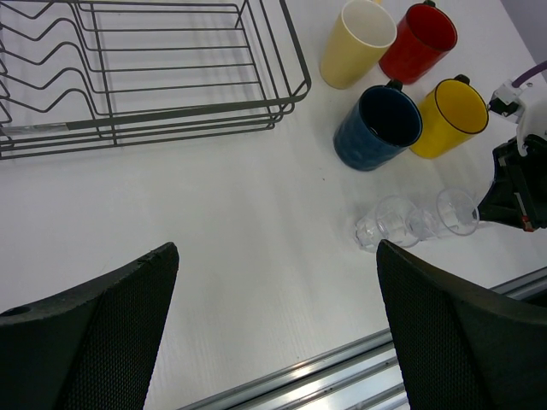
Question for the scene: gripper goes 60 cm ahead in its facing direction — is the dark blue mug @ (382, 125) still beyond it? no
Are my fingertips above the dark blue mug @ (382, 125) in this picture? no
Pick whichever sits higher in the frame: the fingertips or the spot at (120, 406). the fingertips
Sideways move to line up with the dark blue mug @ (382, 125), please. right 15.0 cm
